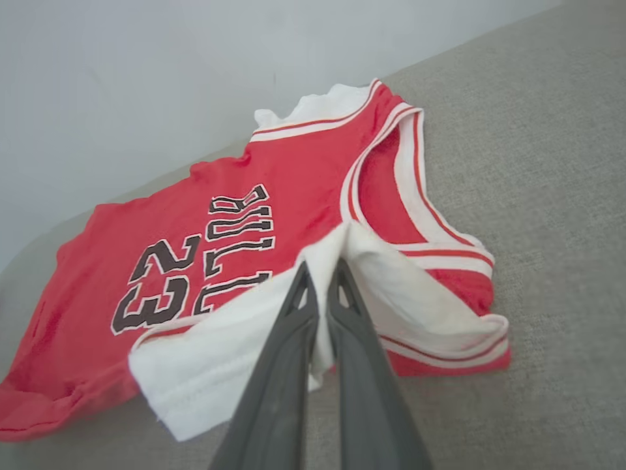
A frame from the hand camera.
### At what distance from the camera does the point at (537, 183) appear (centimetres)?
18.1

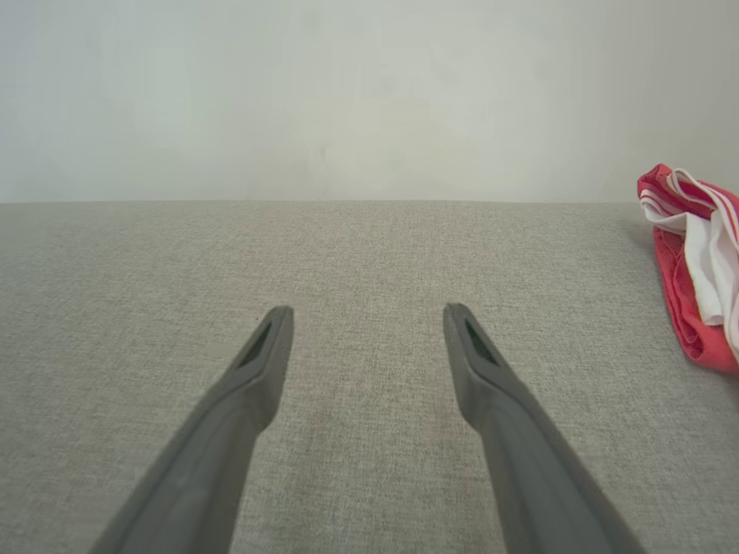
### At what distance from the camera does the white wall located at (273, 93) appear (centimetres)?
45.4

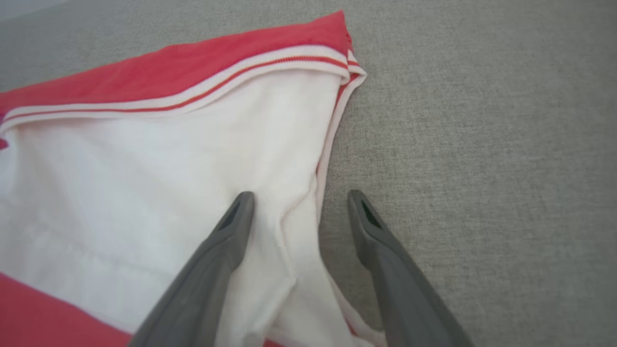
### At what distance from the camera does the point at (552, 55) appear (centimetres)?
12.3

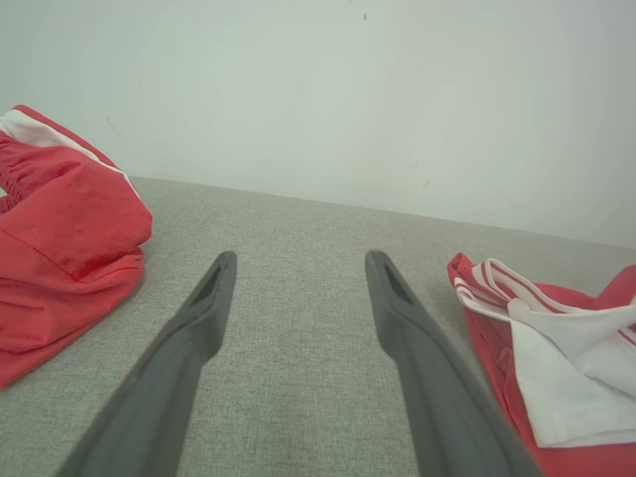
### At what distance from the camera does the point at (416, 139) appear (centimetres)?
58.0

